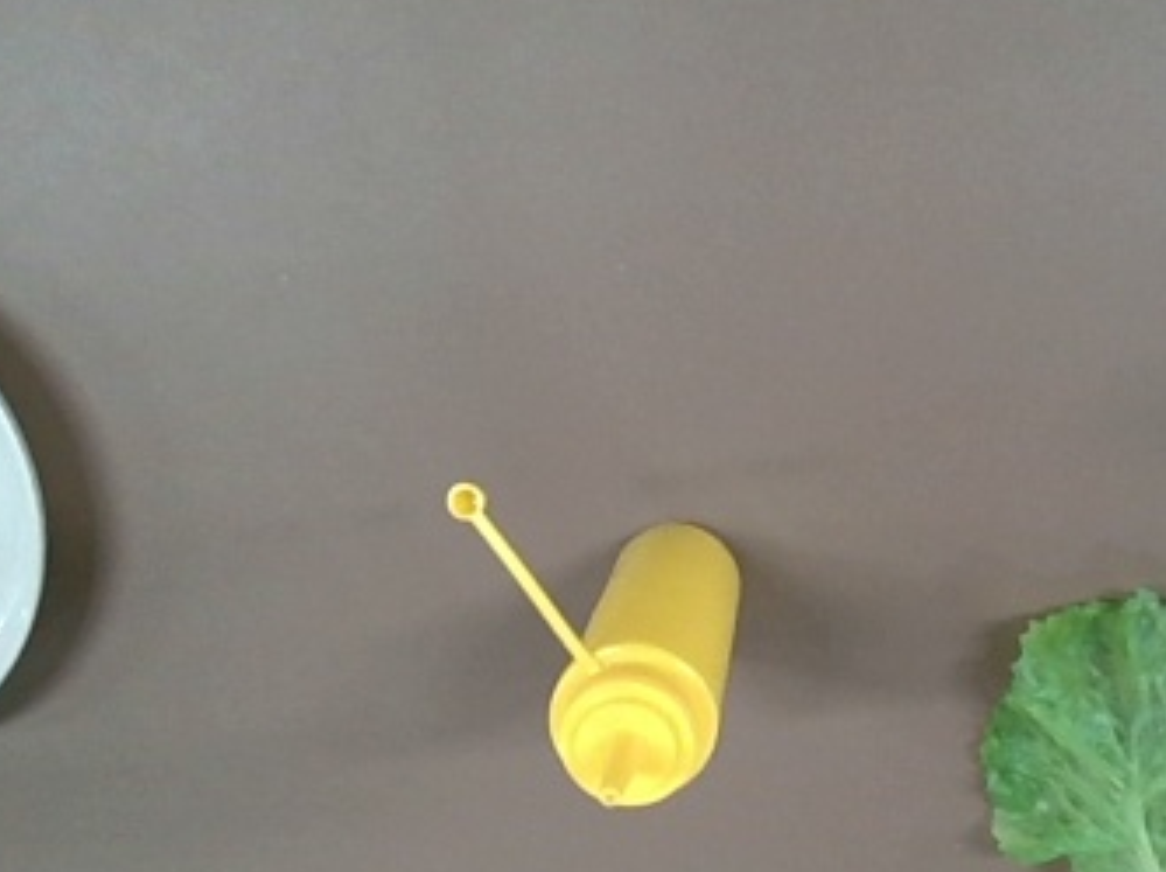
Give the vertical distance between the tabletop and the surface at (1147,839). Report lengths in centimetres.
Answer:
2.4
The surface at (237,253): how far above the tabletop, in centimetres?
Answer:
0.0
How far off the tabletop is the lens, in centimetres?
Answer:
48.5
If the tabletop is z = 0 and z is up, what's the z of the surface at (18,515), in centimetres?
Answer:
1.5
